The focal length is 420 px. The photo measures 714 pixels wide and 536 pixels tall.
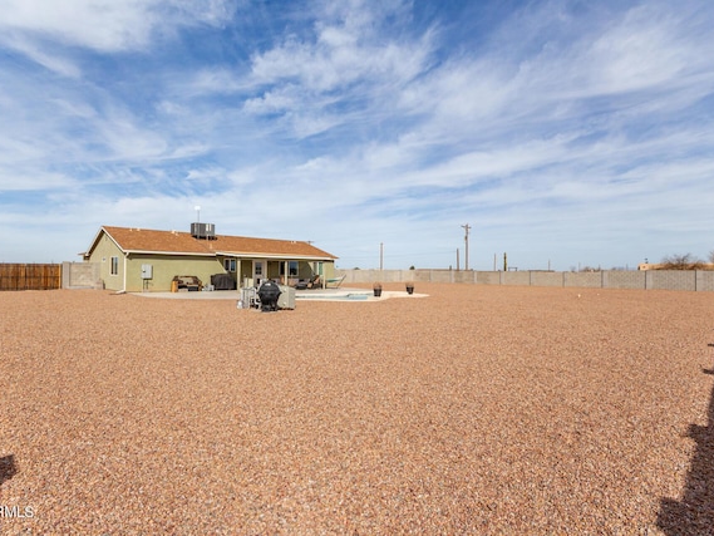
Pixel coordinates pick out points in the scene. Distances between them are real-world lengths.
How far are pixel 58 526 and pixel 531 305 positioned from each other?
19.9m

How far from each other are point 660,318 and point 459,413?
13836 mm

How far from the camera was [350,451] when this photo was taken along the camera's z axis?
4.19 meters

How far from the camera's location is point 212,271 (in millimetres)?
27580

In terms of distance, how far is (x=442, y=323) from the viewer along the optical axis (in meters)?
13.3

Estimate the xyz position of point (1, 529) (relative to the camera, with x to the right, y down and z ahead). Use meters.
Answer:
(-2.52, 1.85, 2.88)

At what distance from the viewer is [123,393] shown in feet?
19.1

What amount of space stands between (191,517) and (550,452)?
11.1ft

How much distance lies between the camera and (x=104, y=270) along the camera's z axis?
26850 millimetres

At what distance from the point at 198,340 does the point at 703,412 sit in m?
9.29

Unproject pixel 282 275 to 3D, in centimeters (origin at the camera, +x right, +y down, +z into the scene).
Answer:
(-537, 57, 2987)

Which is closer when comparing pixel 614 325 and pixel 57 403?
pixel 57 403

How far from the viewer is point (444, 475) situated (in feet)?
12.3

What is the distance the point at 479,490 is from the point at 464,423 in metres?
1.46

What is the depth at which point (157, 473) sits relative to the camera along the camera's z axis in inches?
144

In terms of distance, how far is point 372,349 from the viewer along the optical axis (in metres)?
9.10

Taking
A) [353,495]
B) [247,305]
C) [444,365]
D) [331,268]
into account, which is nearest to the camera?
[353,495]

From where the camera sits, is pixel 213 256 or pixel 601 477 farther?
pixel 213 256

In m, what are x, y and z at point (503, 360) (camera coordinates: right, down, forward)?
(2.85, 1.81, 8.16)

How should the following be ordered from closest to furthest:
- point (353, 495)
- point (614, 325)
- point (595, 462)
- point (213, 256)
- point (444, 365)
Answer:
point (353, 495), point (595, 462), point (444, 365), point (614, 325), point (213, 256)

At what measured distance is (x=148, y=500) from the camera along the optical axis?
325cm

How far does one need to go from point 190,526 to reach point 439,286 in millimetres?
38428

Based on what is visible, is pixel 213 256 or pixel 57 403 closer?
pixel 57 403
